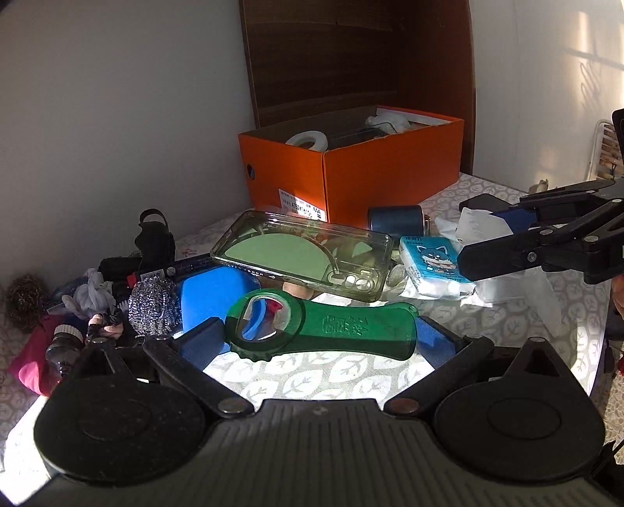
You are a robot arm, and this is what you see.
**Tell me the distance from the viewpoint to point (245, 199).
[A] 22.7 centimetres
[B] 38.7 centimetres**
[B]

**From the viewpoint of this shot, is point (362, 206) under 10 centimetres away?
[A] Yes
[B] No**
[B]

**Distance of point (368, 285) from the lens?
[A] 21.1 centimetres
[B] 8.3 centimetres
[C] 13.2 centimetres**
[A]

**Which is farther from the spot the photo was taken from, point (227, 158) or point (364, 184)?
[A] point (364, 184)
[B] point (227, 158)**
[B]

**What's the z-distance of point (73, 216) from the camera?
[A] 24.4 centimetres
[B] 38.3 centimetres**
[A]

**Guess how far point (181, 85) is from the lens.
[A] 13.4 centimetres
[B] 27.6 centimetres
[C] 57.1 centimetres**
[B]

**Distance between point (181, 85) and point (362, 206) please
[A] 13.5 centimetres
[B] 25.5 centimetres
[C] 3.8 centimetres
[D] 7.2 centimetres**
[B]

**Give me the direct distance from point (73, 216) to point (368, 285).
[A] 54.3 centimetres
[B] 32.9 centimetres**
[B]

